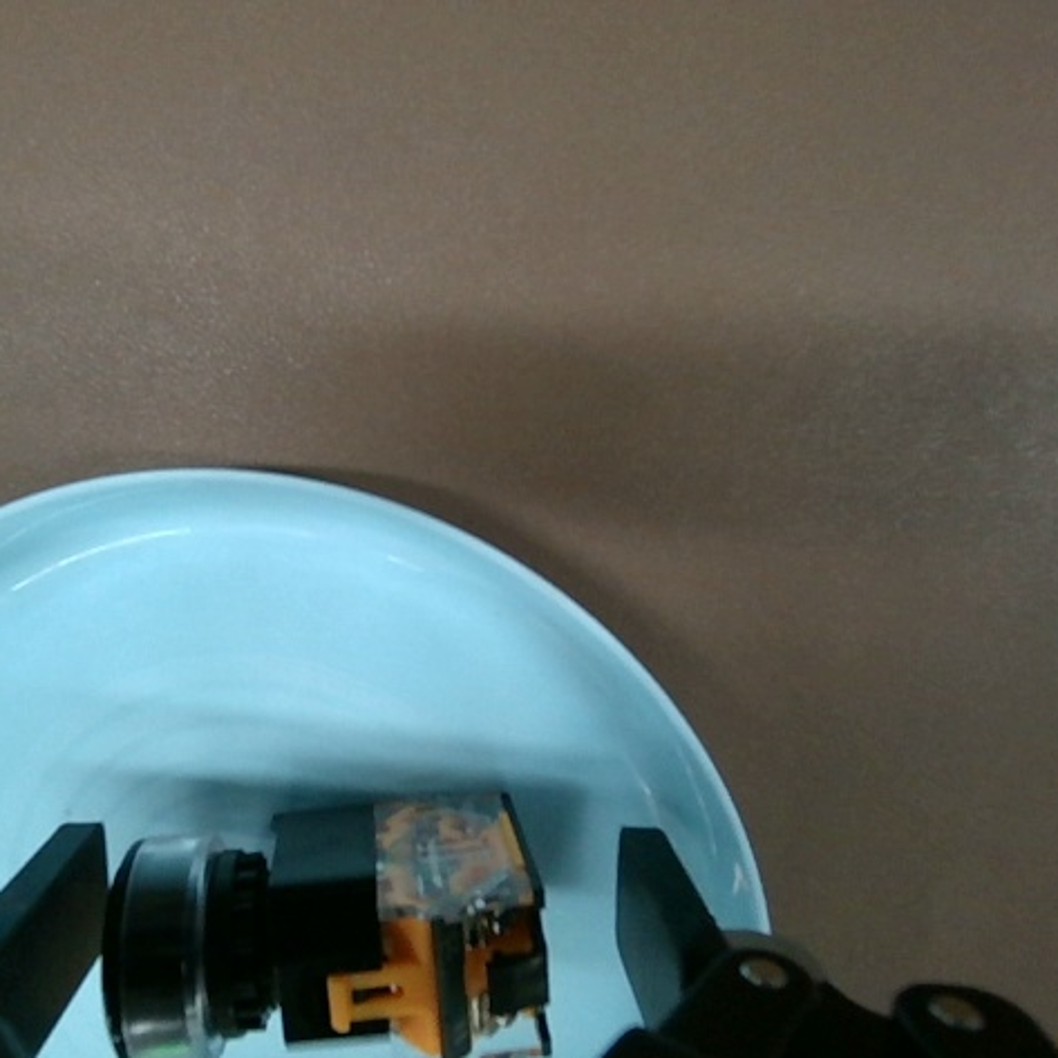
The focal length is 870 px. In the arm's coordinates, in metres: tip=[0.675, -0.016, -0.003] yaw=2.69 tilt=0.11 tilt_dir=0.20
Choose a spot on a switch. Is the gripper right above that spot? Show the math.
Switch: pixel (410, 929)
Going straight down, the gripper lands at: (362, 874)
Error right in the image ≈ 0.013 m
Error up in the image ≈ 0.011 m, ignoring height (the point only appears below the landing spot because of the viewpoint)
Image right, in the arm's axes = (cos(yaw), sin(yaw)) = (cos(2.69), sin(2.69)) = (-0.900, 0.436)
Image up, in the arm's axes = (-sin(yaw), cos(yaw)) = (-0.436, -0.900)
Move = error right × image right + error up × image up = 0.013 × (-0.900, 0.436) + 0.011 × (-0.436, -0.900) = (-0.016, -0.004) m
Goal = tip + move = (0.675, -0.016) + (-0.016, -0.004) = (0.659, -0.020) m
Length of the move = √((-0.016)² + (-0.004)²) = 0.016 m
Lined up (within 0.02 m)? 0.016 < 0.02, so yes
